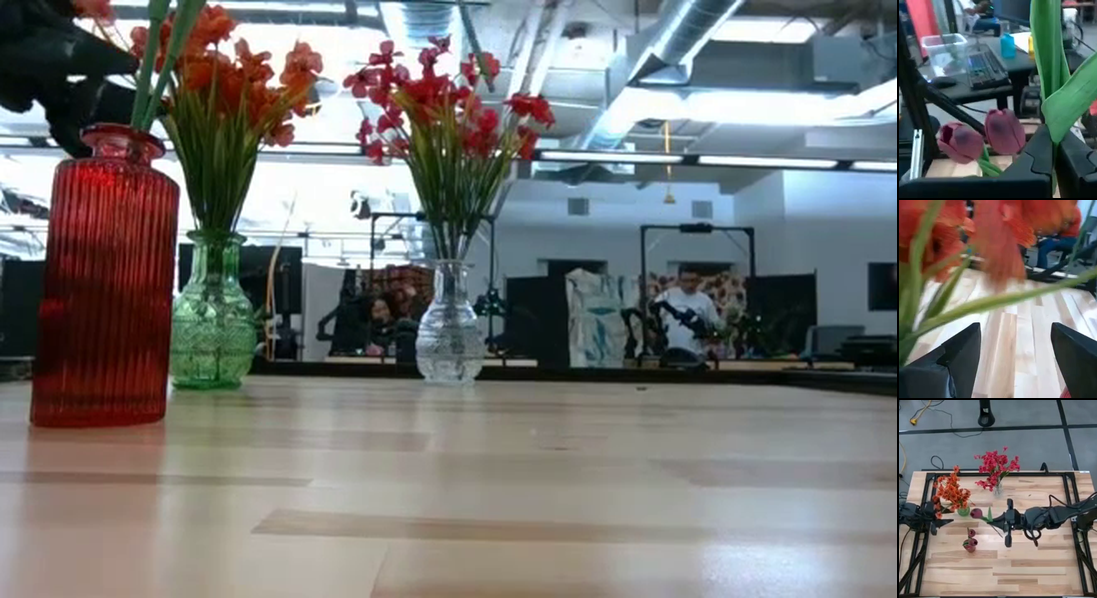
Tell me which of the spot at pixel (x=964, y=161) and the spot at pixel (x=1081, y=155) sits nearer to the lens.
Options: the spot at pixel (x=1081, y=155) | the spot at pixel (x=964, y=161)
the spot at pixel (x=1081, y=155)
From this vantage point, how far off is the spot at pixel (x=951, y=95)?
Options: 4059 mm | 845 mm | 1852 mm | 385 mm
845 mm
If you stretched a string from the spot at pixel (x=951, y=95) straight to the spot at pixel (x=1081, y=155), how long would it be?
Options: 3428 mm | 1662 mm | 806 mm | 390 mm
806 mm
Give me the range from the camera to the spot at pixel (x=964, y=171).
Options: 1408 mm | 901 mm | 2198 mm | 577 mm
577 mm
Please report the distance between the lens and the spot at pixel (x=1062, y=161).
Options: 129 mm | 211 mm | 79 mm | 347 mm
79 mm
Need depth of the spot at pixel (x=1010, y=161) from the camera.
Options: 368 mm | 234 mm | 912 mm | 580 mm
580 mm
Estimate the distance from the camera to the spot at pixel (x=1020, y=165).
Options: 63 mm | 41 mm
63 mm
